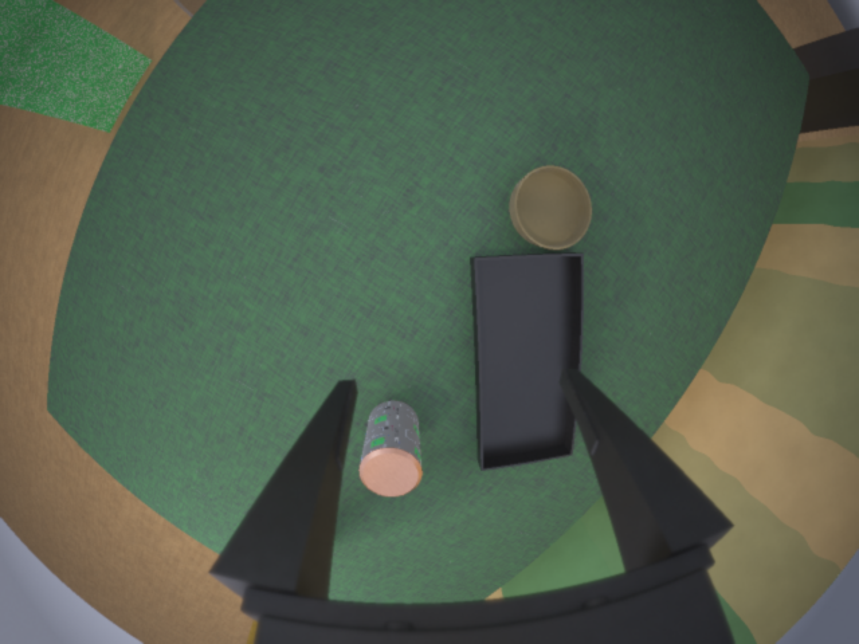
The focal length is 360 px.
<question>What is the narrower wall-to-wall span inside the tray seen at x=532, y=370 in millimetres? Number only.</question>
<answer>131</answer>
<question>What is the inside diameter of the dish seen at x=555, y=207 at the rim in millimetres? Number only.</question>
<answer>96</answer>
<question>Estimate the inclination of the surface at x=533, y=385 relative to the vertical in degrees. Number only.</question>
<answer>90</answer>
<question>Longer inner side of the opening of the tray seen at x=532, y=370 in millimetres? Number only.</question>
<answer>279</answer>
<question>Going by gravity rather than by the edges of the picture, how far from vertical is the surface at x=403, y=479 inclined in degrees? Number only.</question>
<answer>90</answer>
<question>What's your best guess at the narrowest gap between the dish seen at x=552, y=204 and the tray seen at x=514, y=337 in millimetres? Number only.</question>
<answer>6</answer>
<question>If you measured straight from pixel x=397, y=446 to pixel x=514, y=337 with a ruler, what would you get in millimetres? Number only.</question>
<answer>202</answer>
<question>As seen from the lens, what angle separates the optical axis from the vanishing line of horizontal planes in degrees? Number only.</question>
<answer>77</answer>
